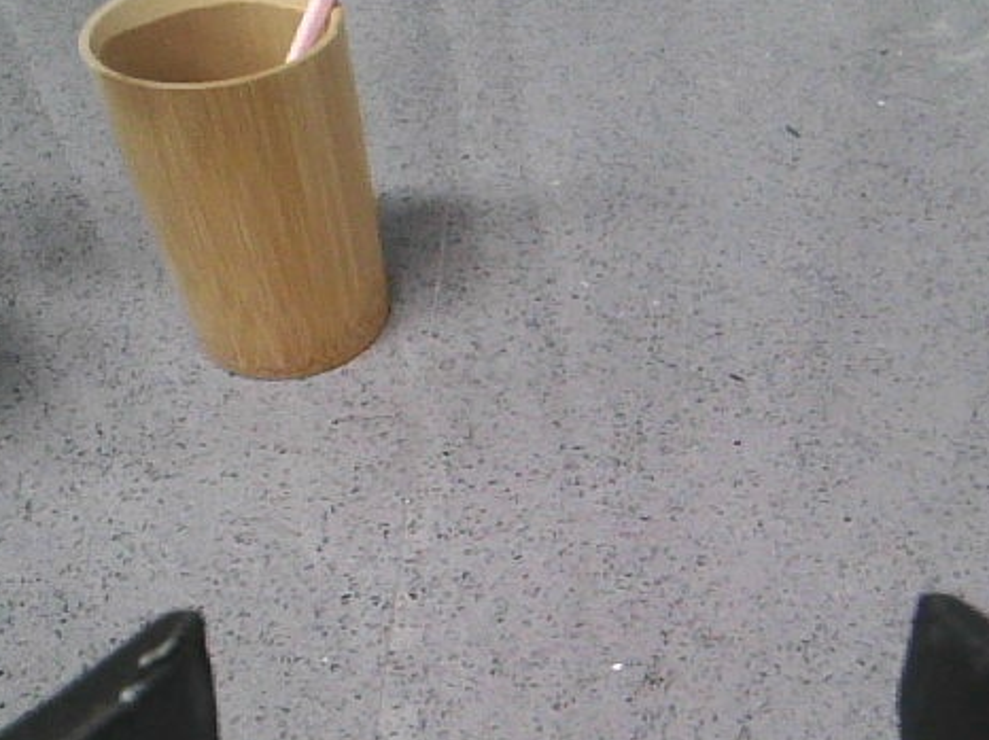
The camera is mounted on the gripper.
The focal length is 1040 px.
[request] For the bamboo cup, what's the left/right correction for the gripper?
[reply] left by 10.3 centimeters
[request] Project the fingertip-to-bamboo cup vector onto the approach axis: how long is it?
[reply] 23.4 centimeters
